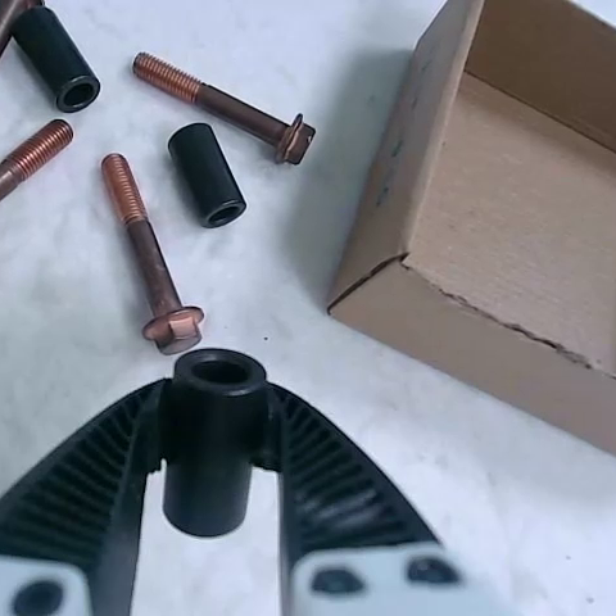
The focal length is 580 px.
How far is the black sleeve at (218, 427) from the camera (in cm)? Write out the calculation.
True size ≈ 4.2 cm
Opposite edges: (215, 349), (223, 536)
Apparent size = √((223 - 215)² + (536 - 349)²) = 187 px
Distance = focal length × true size / apparent size = 580 × 4.2 / 187 = 13.0 cm
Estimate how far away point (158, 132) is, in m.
0.221
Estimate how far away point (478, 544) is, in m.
0.198
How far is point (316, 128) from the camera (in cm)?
24.2
